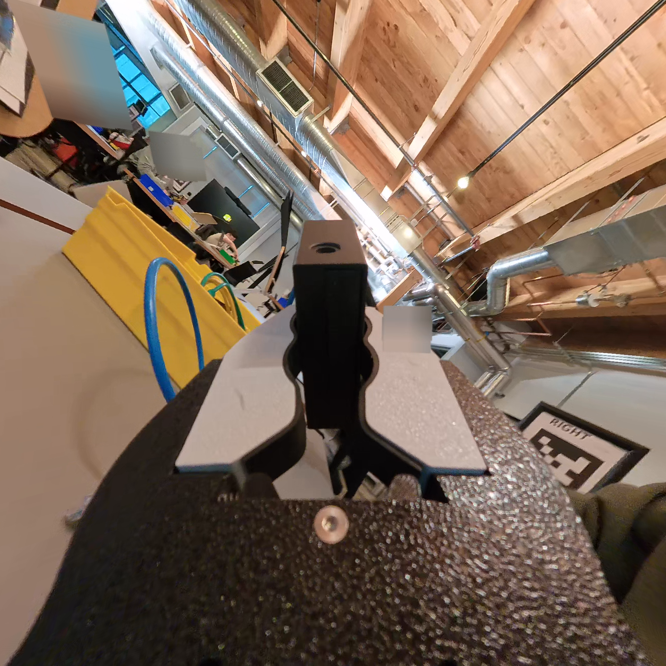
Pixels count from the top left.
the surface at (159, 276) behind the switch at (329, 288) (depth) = 24cm
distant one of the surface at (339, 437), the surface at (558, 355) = The surface at (558, 355)
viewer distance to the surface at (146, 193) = 277cm
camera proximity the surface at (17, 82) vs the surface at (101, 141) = The surface at (17, 82)
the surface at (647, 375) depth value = 262cm
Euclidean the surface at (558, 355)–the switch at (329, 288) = 434cm
